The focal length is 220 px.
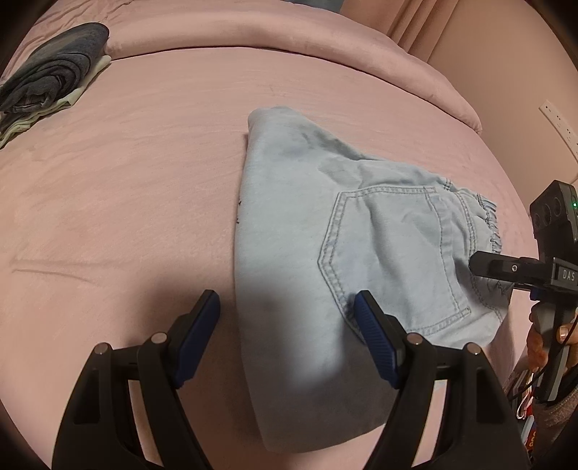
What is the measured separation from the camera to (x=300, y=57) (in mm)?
303

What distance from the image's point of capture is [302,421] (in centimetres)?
7.5

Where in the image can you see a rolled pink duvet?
(289,32)

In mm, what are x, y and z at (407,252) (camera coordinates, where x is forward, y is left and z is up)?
(126, -76, -9)

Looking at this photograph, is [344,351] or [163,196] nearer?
[344,351]

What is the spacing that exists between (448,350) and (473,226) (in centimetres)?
14.1

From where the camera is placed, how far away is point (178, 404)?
0.04 metres

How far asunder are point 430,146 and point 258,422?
35.9cm

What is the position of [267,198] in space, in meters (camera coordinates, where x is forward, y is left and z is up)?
(0.123, 0.011, 0.022)

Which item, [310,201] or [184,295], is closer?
[184,295]

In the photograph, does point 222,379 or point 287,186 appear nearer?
point 222,379

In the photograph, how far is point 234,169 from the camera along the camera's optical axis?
13.8cm

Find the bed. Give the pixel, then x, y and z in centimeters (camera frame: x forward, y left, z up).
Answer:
(144, 180), at (11.8, 9.1, 3.6)

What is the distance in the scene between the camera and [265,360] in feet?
0.28

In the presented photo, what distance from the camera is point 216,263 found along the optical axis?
0.10m

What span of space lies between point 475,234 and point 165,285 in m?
0.23

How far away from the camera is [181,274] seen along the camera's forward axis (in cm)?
9.8

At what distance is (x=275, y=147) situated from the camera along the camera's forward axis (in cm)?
13.8

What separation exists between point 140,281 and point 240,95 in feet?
0.65
